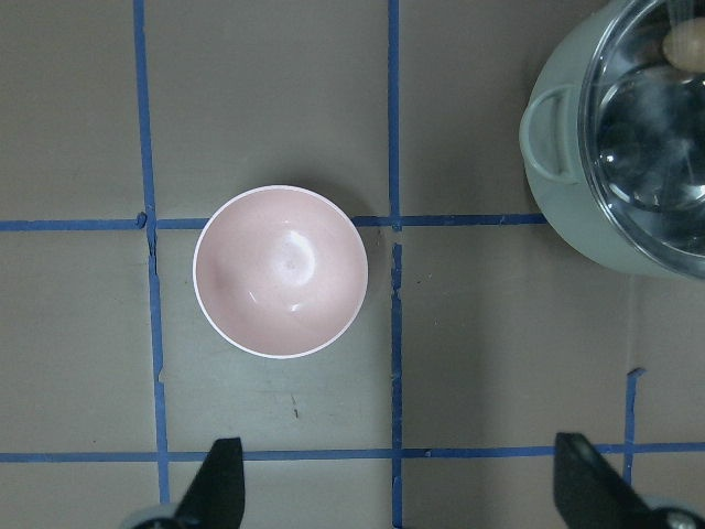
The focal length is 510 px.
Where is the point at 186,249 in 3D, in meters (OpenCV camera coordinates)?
(-0.167, -0.014, 0.500)

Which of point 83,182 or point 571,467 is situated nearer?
point 571,467

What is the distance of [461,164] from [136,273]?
1.101 ft

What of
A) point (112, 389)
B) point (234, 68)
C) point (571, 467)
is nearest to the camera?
point (571, 467)

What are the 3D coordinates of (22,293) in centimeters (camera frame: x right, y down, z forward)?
(-33.1, 3.0, 50.3)

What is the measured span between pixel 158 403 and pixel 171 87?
0.31 meters

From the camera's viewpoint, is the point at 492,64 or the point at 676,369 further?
the point at 676,369

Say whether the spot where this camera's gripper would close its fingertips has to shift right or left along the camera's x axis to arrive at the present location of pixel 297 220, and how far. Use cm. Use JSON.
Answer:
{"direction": "left", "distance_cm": 6.8}

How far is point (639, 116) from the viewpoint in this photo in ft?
1.47

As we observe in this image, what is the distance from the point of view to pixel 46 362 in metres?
0.51

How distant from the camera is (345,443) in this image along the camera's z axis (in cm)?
52.3

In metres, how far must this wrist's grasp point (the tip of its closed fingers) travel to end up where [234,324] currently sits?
0.33

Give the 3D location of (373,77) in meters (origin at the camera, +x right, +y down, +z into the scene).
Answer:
(0.016, -0.176, 0.483)

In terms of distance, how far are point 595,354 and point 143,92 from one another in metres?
0.51

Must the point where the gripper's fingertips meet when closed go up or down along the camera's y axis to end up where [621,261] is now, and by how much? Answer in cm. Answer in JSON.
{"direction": "up", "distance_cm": 6.0}

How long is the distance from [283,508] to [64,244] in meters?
0.35

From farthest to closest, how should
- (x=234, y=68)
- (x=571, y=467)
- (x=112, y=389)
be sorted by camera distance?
(x=112, y=389) → (x=234, y=68) → (x=571, y=467)

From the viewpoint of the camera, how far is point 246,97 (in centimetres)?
48.4

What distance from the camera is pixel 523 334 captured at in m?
0.51

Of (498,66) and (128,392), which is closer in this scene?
(498,66)

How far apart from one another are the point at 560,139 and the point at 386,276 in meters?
0.20

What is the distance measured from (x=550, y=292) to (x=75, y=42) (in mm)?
516

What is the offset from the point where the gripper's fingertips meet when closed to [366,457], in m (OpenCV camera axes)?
(-0.003, 0.141, 0.364)

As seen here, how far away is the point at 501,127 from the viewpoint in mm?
490

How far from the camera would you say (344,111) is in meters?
0.49

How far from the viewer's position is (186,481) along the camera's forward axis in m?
0.53

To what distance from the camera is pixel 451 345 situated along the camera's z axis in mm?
513
